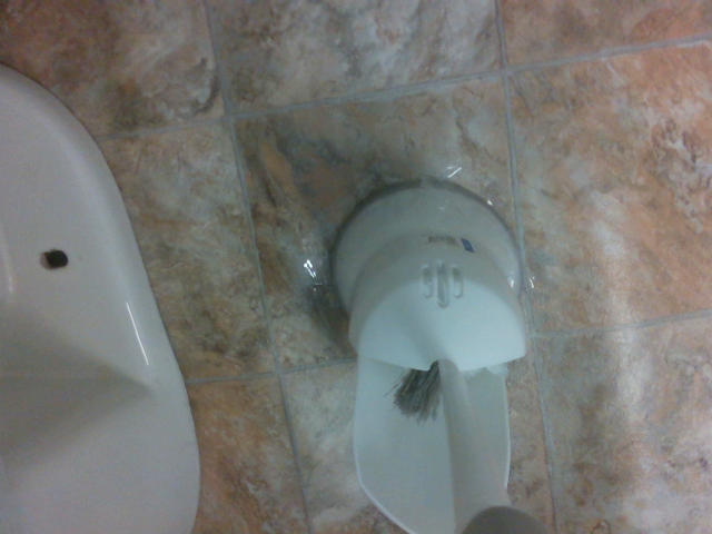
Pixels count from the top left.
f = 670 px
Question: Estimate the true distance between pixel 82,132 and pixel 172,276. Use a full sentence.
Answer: The 3D distance between pixel 82,132 and pixel 172,276 comes to 11.9 centimetres.

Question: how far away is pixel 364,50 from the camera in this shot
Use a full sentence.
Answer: The distance from the camera to pixel 364,50 comes out to 45.3 centimetres.

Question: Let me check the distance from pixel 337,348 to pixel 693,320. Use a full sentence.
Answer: In the real scene, pixel 337,348 and pixel 693,320 are separated by 25.8 centimetres, point to point.

